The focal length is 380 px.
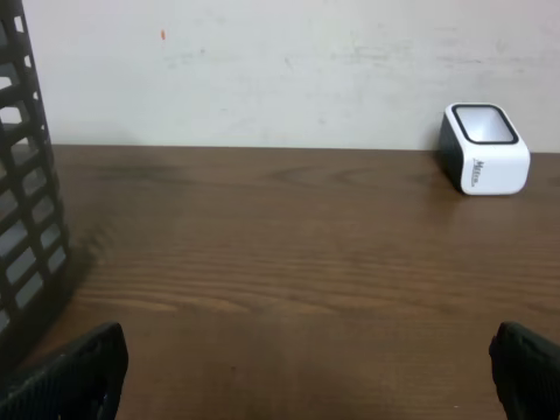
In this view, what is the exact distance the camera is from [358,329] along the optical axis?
307 mm

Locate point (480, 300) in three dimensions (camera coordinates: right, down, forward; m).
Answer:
(0.180, 0.081, 0.327)

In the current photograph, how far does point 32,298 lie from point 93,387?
242mm

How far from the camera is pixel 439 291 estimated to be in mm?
339

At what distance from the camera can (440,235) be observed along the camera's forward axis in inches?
16.20

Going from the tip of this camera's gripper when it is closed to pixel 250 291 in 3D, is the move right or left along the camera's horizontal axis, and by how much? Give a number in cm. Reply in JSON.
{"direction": "left", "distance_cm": 3.2}

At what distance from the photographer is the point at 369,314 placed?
320 mm

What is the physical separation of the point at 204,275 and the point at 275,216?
0.120 m

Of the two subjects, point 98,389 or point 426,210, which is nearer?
point 98,389

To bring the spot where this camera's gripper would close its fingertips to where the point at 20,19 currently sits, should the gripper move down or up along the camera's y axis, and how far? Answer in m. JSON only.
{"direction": "up", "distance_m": 0.167}

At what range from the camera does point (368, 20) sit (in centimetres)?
51.9

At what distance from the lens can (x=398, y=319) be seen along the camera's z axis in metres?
0.314

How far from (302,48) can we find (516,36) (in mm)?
305

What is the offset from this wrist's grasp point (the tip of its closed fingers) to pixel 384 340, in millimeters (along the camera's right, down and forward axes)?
(78, 70, 202)

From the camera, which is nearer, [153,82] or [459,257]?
[459,257]

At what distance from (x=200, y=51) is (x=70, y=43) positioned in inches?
7.40

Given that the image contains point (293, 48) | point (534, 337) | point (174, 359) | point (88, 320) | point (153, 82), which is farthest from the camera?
point (153, 82)

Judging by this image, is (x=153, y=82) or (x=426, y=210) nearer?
(x=426, y=210)

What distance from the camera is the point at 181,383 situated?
10.76 inches

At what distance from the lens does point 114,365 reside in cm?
9.5

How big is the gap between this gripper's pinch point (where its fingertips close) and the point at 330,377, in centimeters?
20.0

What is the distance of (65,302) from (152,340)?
9.7cm

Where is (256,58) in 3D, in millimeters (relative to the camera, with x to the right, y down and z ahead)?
(-34, -221, 557)

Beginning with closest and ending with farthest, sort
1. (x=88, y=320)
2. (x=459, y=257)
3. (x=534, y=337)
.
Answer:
(x=534, y=337) < (x=88, y=320) < (x=459, y=257)

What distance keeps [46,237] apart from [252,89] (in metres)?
0.377

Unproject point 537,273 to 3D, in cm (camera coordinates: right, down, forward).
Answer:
(25.3, 6.2, 35.3)

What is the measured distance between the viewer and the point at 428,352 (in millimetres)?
285
